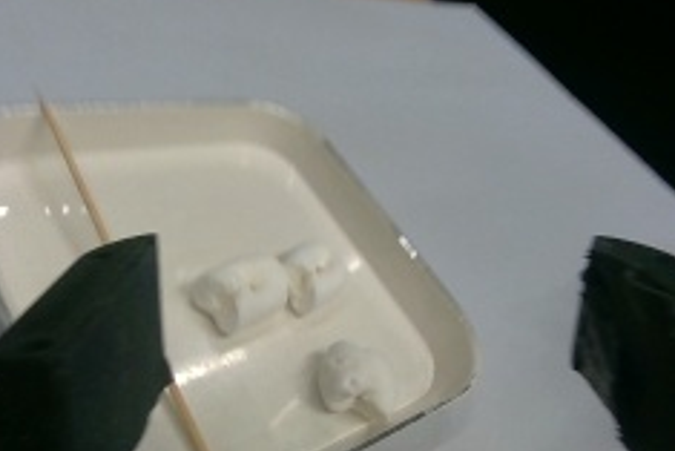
> Let's figure out how wide the marshmallow near (239,291) is. Give it in centimetres.
For the marshmallow near (239,291), the width is 2.0 cm.
> Longest visible extent of the marshmallow near (239,291), in centimetres?
Based on the photo, the length of the marshmallow near (239,291) is estimated at 3.2 cm.
> I'd like the distance from the camera to the wooden skewer near (188,420). Give it in centimetres.
The image puts the wooden skewer near (188,420) at a depth of 17.9 cm.
